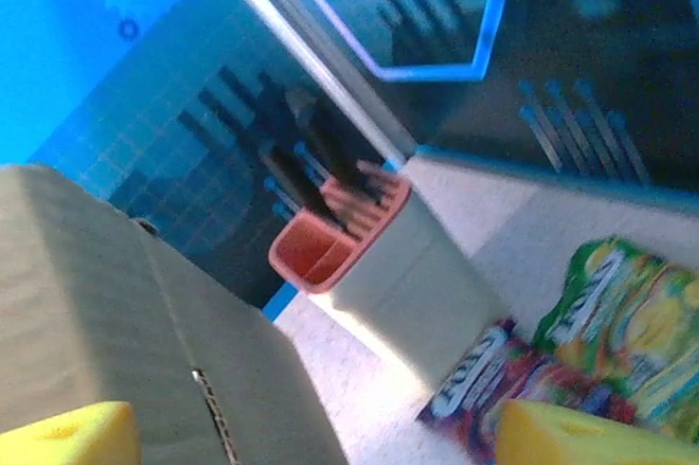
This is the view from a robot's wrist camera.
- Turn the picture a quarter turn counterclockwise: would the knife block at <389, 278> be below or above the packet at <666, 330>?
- below
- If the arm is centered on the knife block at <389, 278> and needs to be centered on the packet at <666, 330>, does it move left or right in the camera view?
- right
